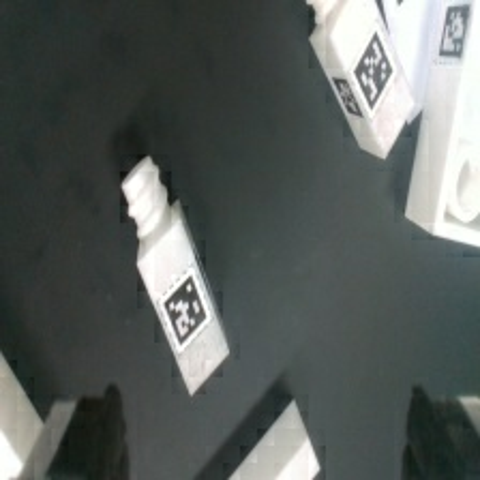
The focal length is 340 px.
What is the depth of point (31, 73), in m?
0.198
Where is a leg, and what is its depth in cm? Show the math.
Pixel: (172, 279)
Endpoints: (145, 284), (199, 265)
Size in the image = sqrt((199 - 145)^2 + (284 - 265)^2) = 57 px
True size: about 3.3 cm
Depth = focal length * true size / size in the image = 340 * 3.3 / 57 = 19.7 cm
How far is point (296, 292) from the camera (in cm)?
26.1
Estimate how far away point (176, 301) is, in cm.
20.8
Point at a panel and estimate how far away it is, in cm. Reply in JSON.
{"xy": [451, 172], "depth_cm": 24.3}
